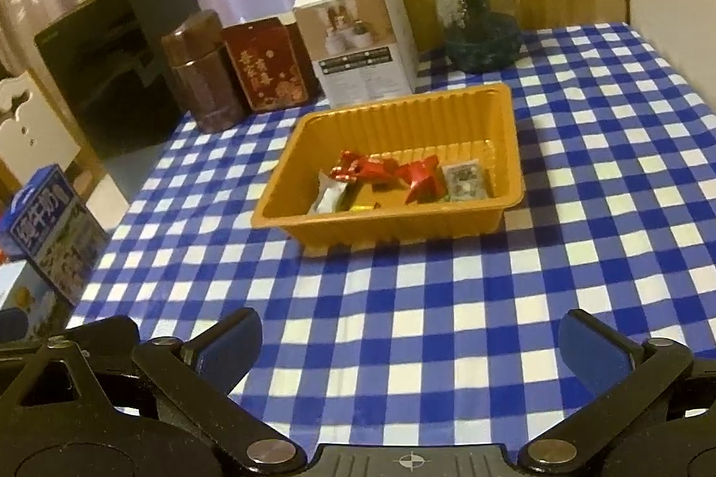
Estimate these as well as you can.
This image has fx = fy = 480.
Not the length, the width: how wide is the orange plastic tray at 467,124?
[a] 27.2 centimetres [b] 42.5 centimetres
a
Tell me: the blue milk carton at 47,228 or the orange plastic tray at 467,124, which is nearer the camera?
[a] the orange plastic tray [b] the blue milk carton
a
